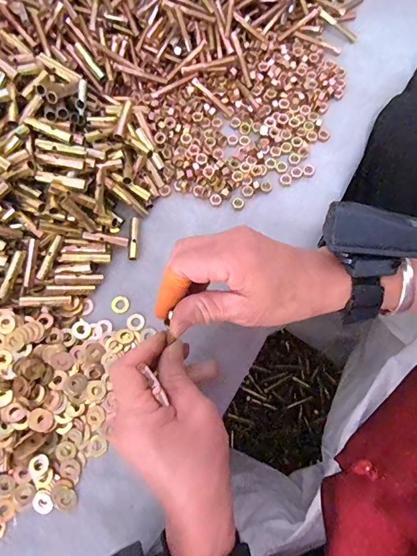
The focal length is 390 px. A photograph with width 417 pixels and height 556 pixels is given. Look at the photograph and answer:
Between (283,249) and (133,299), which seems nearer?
(283,249)

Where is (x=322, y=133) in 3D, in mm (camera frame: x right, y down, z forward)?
(122, -154, 410)

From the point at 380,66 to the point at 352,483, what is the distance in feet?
1.40

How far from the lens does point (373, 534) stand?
0.24m

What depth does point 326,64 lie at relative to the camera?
43.6 cm

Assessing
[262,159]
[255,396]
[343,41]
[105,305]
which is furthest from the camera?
[255,396]

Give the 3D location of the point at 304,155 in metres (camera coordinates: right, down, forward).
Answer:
(0.102, -0.130, 0.407)

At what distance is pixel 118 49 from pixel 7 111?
0.450 ft

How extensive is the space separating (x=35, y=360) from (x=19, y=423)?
2.00 inches

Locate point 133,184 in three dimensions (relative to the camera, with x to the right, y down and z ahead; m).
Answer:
(-0.075, -0.093, 0.382)

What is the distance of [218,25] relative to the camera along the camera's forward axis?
0.41m

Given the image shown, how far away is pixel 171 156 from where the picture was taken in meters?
0.40

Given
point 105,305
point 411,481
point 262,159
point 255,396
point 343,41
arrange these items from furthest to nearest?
point 255,396 > point 343,41 > point 262,159 > point 105,305 > point 411,481

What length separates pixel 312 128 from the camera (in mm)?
413

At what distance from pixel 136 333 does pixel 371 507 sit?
0.741 ft

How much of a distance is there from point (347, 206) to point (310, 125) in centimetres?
19.4

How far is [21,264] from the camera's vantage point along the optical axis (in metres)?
0.35

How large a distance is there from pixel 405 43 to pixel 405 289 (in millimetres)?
338

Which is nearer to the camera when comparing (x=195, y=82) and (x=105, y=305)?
(x=105, y=305)

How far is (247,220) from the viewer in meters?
0.39

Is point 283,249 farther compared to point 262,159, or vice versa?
point 262,159

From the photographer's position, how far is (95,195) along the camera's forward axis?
36.7 cm

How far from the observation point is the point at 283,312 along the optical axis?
0.28 metres
